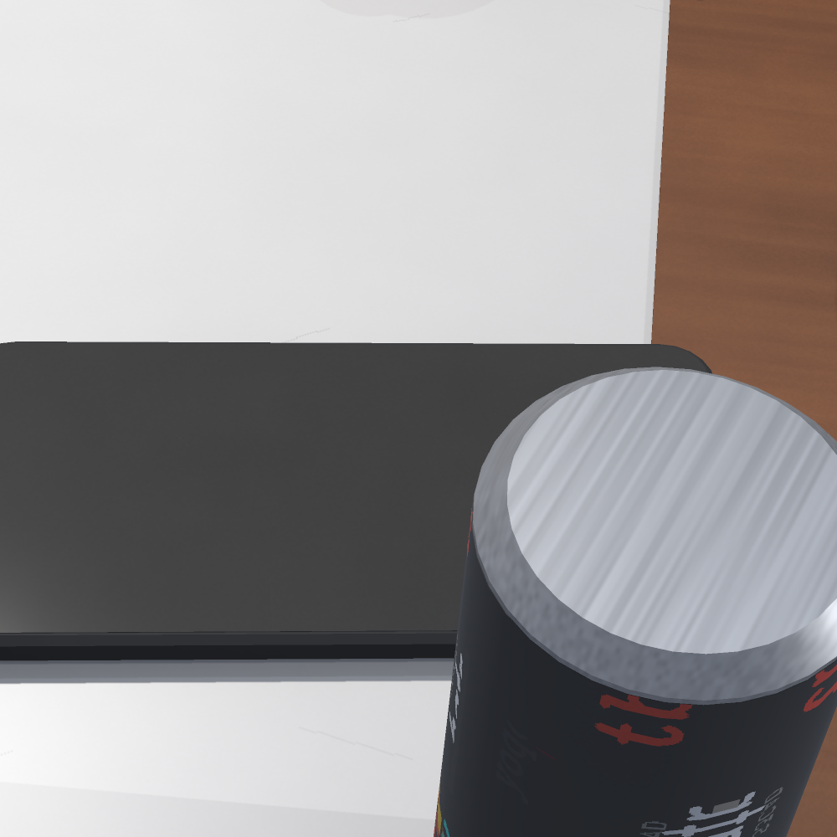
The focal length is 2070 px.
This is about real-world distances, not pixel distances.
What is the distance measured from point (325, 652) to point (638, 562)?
15.3 centimetres

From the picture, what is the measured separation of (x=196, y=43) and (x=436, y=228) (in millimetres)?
86

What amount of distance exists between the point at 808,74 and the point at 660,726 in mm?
304

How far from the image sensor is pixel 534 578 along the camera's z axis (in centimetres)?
25.4

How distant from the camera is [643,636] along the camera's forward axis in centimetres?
24.9

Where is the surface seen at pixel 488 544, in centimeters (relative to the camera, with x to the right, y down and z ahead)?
(0.9, 1.6, 26.0)

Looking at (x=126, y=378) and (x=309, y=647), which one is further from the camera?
(x=126, y=378)

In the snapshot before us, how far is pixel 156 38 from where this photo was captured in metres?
0.518

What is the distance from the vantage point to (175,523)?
1.351 ft

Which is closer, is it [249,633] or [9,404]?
[249,633]

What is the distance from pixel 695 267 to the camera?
0.476 m

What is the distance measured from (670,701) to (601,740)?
1.4 centimetres

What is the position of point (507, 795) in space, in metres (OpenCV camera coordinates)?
(0.012, 0.051, 0.282)

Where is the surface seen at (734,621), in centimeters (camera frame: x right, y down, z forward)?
(3.8, 2.5, 25.1)

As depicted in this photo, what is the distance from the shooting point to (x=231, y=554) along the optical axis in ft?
1.338

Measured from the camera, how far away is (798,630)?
0.250 metres

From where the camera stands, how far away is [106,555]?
406 millimetres

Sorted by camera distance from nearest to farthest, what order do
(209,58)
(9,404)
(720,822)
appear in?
1. (720,822)
2. (9,404)
3. (209,58)

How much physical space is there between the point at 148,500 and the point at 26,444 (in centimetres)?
2.9

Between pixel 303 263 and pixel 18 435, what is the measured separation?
0.083m

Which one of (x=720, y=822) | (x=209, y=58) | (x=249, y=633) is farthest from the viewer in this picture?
(x=209, y=58)

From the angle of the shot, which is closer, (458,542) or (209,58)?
(458,542)

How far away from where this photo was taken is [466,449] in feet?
1.403
